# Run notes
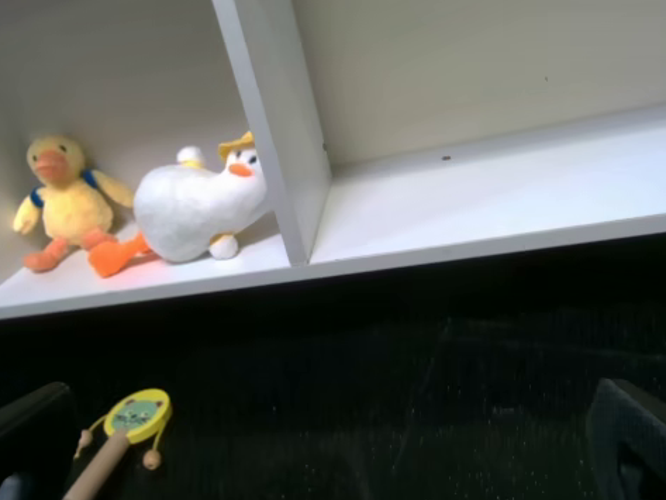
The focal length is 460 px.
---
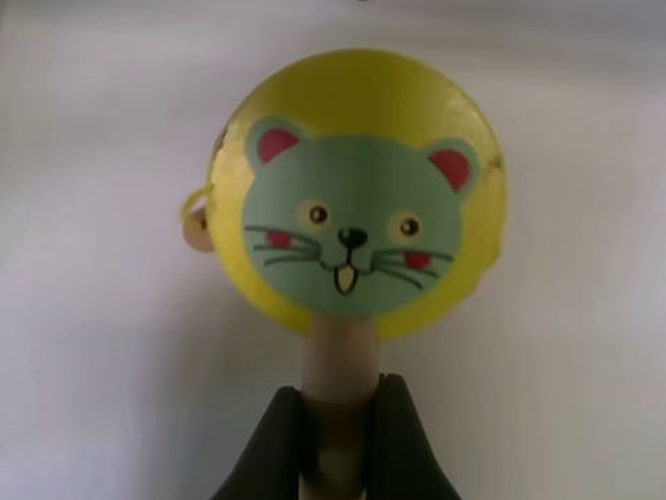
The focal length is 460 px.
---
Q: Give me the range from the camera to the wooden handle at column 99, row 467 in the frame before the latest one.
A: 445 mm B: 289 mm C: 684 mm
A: B
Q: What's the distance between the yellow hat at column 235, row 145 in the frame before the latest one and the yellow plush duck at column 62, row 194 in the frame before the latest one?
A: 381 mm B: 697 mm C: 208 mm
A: C
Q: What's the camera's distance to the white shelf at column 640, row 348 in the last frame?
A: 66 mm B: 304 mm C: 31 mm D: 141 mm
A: D
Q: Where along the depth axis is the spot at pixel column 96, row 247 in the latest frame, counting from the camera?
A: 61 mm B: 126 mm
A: B
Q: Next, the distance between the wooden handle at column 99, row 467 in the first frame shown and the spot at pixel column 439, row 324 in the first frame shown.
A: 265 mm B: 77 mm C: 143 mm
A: A
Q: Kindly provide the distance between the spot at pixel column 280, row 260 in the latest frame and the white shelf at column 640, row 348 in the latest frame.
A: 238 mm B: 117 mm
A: B
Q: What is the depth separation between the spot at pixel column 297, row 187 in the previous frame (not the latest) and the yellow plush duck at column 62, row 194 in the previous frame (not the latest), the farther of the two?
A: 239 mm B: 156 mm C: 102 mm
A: C
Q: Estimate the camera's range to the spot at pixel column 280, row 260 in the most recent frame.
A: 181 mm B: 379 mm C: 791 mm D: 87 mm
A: D
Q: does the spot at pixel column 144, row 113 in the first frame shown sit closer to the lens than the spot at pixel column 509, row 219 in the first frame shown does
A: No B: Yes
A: A
